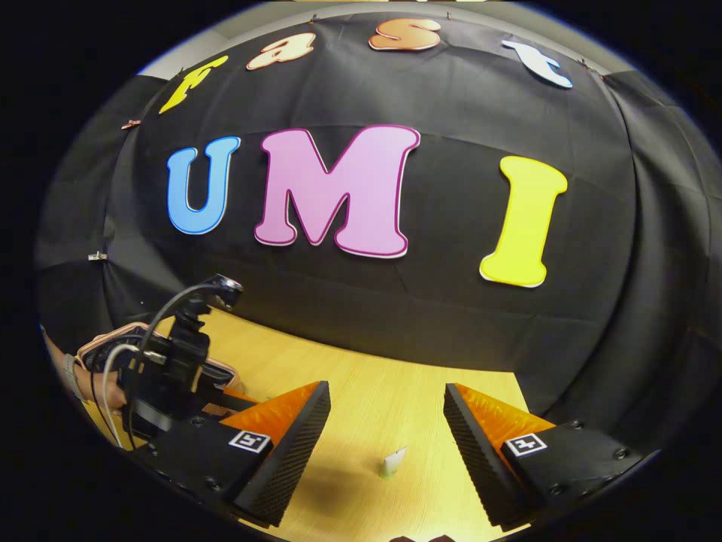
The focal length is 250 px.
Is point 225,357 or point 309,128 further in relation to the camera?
point 225,357

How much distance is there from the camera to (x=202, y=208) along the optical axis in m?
0.543

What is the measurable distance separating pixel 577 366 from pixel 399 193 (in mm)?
760

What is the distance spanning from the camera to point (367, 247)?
1.604 feet

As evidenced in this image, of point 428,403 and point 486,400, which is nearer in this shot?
point 486,400

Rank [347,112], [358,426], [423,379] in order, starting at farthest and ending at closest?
1. [423,379]
2. [347,112]
3. [358,426]

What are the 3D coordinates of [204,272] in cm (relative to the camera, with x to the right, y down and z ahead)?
(-49.5, 0.2, 64.0)

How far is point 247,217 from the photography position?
0.534 metres

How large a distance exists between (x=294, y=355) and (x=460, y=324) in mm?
435

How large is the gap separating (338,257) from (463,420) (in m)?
0.454

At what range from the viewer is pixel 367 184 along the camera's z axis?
45.1cm

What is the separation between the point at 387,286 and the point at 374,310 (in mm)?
78

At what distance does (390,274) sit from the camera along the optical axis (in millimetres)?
501

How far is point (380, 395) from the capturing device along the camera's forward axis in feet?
1.513

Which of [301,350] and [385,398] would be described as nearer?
[385,398]

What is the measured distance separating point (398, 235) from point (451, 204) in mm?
130

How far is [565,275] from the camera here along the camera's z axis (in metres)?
0.401

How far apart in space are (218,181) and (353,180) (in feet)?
1.241

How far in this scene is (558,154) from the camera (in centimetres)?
33.5

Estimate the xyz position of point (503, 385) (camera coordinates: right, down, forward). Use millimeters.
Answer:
(356, 335, 466)

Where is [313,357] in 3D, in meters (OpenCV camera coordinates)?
(-0.132, 0.257, 0.592)

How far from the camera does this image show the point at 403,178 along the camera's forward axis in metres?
0.437

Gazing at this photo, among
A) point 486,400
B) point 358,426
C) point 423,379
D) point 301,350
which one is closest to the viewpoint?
point 486,400
